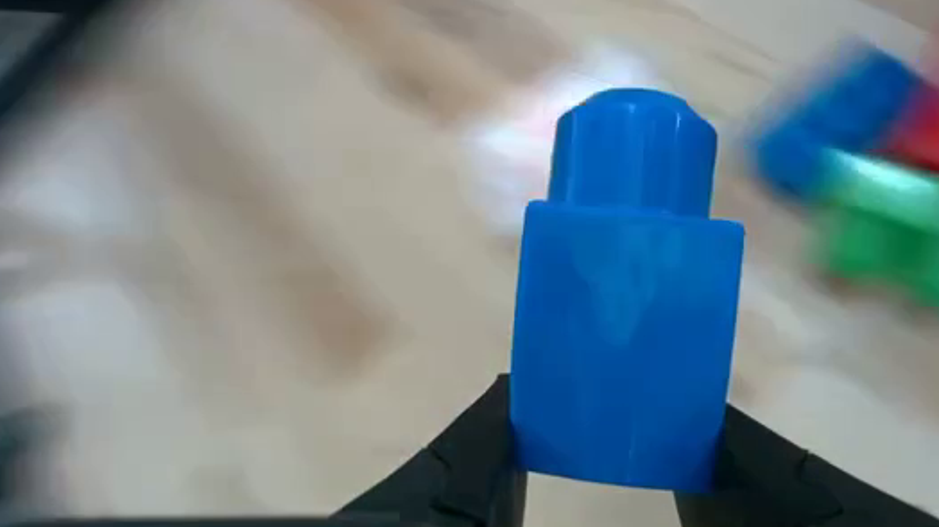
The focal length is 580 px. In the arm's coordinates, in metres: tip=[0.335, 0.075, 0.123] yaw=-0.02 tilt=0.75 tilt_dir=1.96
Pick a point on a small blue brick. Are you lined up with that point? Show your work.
Small blue brick: pixel (631, 309)
Spot straight below the gripper: (600, 400)
Error right in the image: about 0.012 m
Error up in the image: about 0.008 m
Image right, in the arm's axes = (cos(yaw), sin(yaw)) = (cos(-0.02), sin(-0.02)) = (1.000, -0.020)
Image up, in the arm's axes = (-sin(yaw), cos(yaw)) = (0.020, 1.000)
Move = error right * image right + error up * image up = 0.012 * (1.000, -0.020) + 0.008 * (0.020, 1.000) = (0.012, 0.008) m
Goal = tip + move = (0.335, 0.075) + (0.012, 0.008) = (0.347, 0.083) m
Length of the move = sqrt(0.012^2 + 0.008^2) = 0.014 m
Lined up (within 0.02 m)? 0.014 < 0.02, so yes
